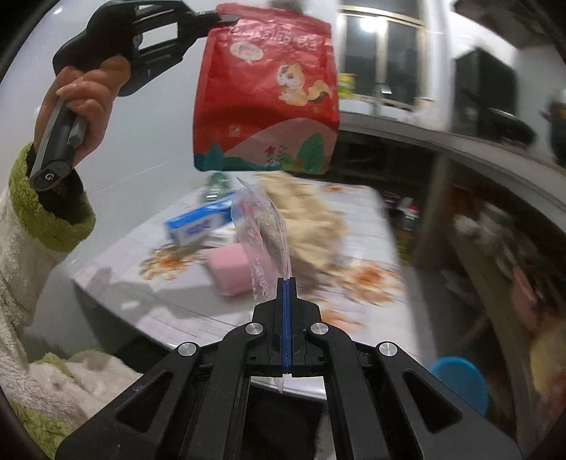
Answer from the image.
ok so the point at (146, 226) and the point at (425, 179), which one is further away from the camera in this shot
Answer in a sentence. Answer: Comparing how far the point at (146, 226) and the point at (425, 179) are from the camera, the farther is the point at (425, 179).
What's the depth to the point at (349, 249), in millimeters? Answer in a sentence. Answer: The camera sees the point at (349, 249) at a depth of 407 millimeters.
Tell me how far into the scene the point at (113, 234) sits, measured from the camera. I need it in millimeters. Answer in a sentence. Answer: The picture puts the point at (113, 234) at a depth of 366 millimeters.
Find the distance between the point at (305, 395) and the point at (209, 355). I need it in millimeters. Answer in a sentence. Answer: Measured in 3D, the distance from the point at (305, 395) to the point at (209, 355) is 162 millimeters.
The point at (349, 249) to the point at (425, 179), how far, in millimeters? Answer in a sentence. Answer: Taking depth into account, the point at (349, 249) and the point at (425, 179) are 1325 millimeters apart.
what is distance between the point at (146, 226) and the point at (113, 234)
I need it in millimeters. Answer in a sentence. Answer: The estimated distance from the point at (113, 234) to the point at (146, 226) is 85 millimeters.
